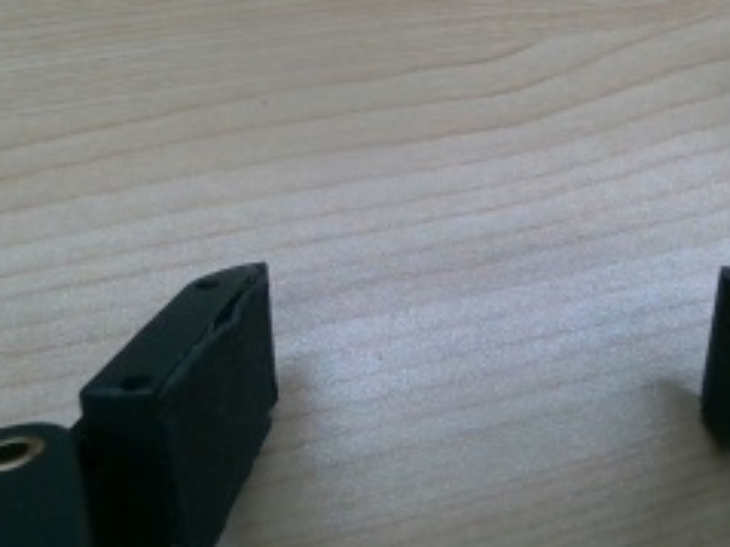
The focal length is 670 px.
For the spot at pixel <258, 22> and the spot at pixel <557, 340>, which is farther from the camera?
the spot at pixel <258, 22>
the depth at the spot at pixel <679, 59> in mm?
139 mm
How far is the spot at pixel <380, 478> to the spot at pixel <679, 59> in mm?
109 mm
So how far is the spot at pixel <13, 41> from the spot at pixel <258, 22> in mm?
54 mm
